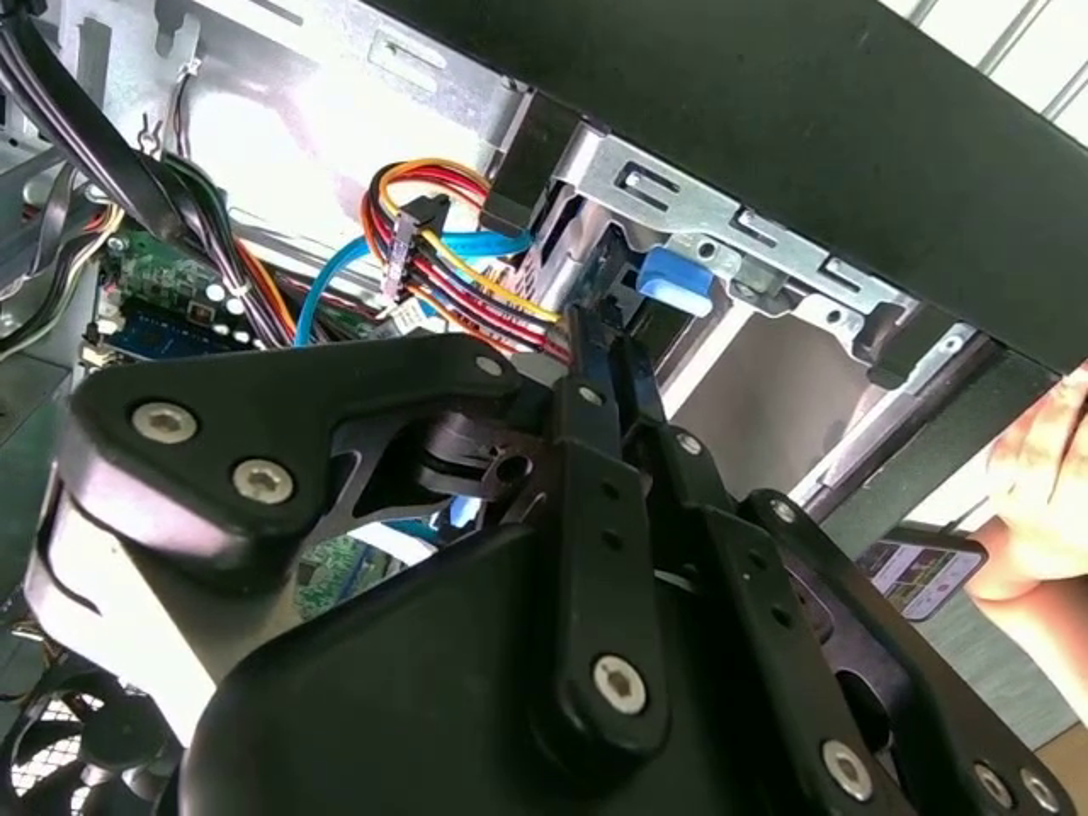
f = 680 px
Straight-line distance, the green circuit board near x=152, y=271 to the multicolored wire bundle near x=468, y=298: 213mm.
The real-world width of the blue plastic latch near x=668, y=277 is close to 10mm.
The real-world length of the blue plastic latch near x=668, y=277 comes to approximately 15mm.
